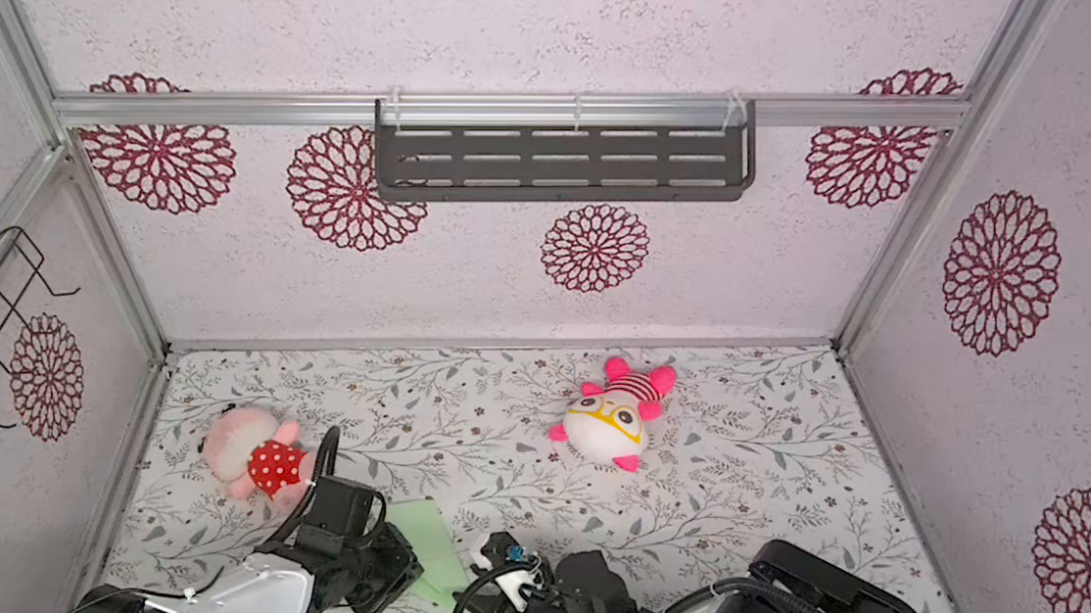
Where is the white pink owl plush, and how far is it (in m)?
(608, 422), 1.040 m
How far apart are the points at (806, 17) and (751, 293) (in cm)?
44.5
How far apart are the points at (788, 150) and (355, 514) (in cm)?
78.1
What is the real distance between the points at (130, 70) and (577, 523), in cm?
83.2
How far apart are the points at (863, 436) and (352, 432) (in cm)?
79.1
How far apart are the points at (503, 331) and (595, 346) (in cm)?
16.1
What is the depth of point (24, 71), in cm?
88.8
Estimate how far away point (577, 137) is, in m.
0.966
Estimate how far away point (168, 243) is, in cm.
112.6
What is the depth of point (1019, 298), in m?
0.907
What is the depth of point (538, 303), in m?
1.234
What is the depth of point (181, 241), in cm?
112.6
